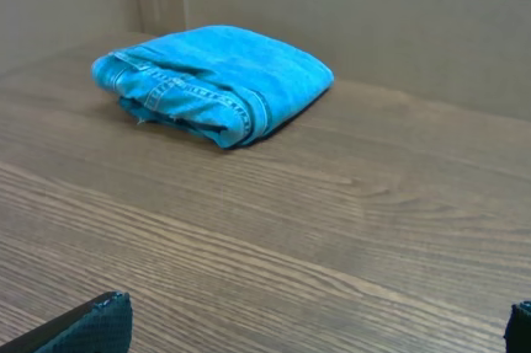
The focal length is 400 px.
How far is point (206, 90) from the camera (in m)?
0.41
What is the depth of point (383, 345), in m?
0.27
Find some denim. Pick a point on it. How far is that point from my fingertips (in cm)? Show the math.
Where the fingertips would meet: pixel (319, 317), depth ≈ 9.5 cm
Denim: pixel (213, 80), depth ≈ 42.8 cm
Forward = object depth − fingertip depth = 42.8 − 9.5 = 33.3 cm
Right of the fingertips ≈ -11.7 cm
Down from the fingertips ≈ -13.6 cm
Straight-line distance = √(forward² + right² + down²) = √(33.3² + (-11.7)² + (-13.6)²) = 37.8 cm
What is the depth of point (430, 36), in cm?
55.7
